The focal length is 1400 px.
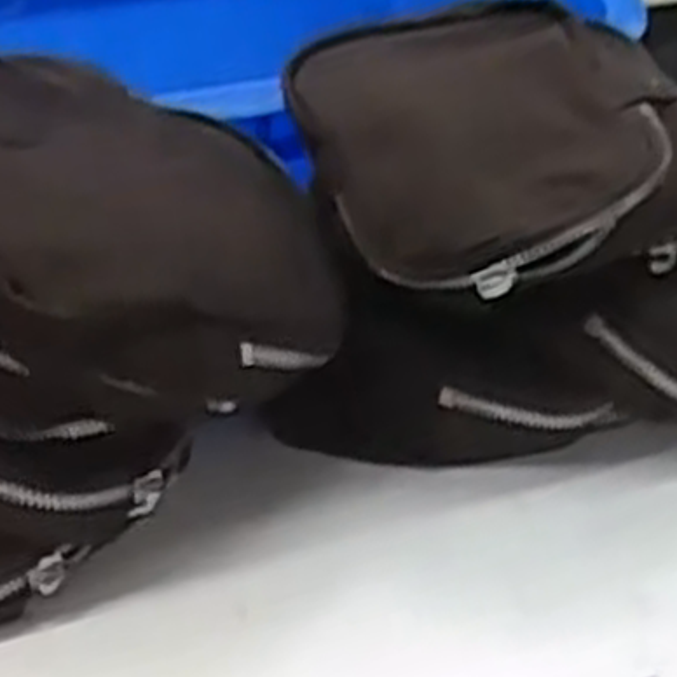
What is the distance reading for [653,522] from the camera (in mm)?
452

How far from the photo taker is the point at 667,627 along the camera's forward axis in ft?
1.331

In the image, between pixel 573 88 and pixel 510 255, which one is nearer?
pixel 510 255

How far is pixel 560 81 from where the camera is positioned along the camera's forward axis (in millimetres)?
501

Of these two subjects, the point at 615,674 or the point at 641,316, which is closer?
the point at 615,674

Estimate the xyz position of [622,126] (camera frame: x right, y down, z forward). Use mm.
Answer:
(95, -71, 475)

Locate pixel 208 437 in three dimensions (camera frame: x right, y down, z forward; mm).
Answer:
(-47, 36, 507)

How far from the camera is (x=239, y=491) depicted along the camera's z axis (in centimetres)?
48.7

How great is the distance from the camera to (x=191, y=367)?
1.388 feet

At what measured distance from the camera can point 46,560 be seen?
42.1 cm

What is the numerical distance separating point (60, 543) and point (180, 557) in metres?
0.045

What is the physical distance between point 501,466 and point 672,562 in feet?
0.248

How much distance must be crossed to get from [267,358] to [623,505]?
5.10 inches

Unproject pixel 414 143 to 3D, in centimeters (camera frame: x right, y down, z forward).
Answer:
(2.6, -6.6, 49.0)

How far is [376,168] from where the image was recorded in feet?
1.606

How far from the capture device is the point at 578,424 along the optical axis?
1.576ft

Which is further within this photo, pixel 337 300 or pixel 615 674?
pixel 337 300

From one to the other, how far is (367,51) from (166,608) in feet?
0.738

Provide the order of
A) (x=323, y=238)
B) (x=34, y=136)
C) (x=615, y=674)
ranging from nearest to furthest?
(x=615, y=674)
(x=34, y=136)
(x=323, y=238)

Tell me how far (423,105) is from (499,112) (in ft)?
0.094

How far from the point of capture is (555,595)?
1.373ft

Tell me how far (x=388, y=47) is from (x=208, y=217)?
0.426 ft

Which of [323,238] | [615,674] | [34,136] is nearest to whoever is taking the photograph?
[615,674]
